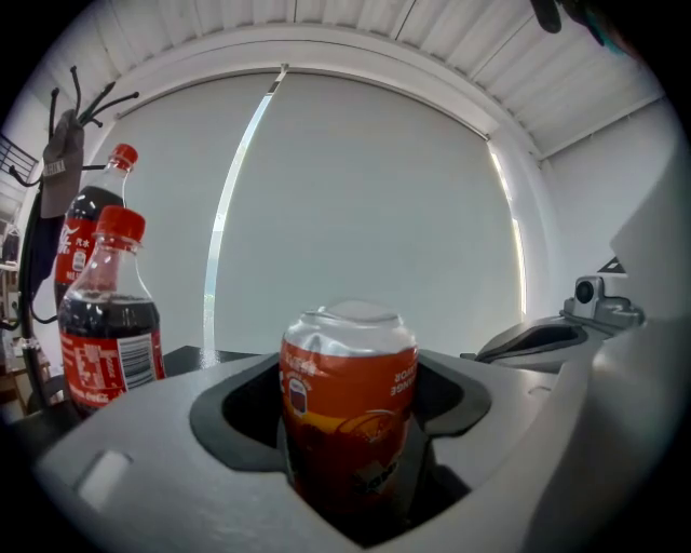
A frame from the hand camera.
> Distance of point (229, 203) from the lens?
Roughly 491 millimetres.
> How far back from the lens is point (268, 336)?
Roughly 486 millimetres.
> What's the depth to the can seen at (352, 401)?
Roughly 48 millimetres.
